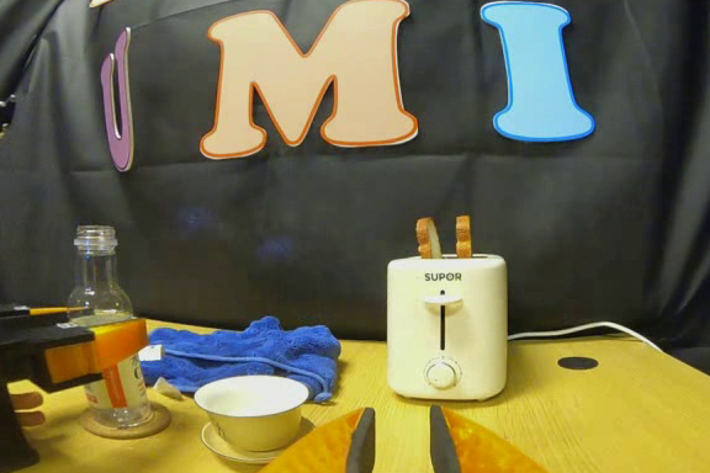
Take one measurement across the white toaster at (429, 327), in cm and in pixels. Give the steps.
Actual size ≈ 12.6 cm
Endpoints: (386, 327), (507, 327)
Apparent size = 507 - 386 = 121 px
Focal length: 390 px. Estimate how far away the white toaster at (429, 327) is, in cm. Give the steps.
Distance = focal length × actual size / apparent size = 390 × 12.6 / 121 = 40.6 cm
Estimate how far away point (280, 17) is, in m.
0.594
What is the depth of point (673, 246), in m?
0.548
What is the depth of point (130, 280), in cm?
69.0
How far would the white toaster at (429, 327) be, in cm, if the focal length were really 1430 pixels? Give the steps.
Distance = focal length × actual size / apparent size = 1430 × 12.6 / 121 = 148.9 cm
